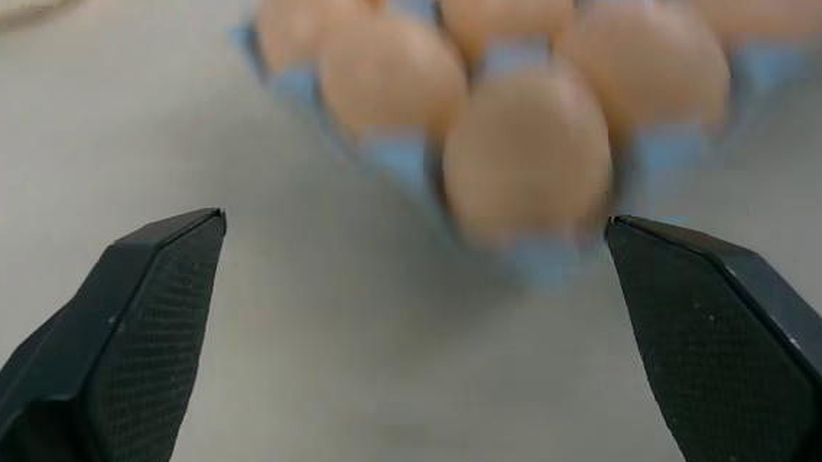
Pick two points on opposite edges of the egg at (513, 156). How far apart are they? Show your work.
Actual size ≈ 3.7 cm
Endpoints: (443, 164), (608, 146)
Size in pixels = √((608 − 443)² + (164 − 146)²) = 166 px
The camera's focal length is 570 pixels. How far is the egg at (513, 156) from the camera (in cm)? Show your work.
Depth = focal length × actual size / size in pixels = 570 × 3.7 / 166 = 12.7 cm
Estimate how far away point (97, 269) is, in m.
0.070
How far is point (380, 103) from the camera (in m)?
0.151
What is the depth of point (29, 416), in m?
0.055
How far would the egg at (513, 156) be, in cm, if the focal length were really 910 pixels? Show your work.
Depth = focal length × actual size / size in pixels = 910 × 3.7 / 166 = 20.3 cm
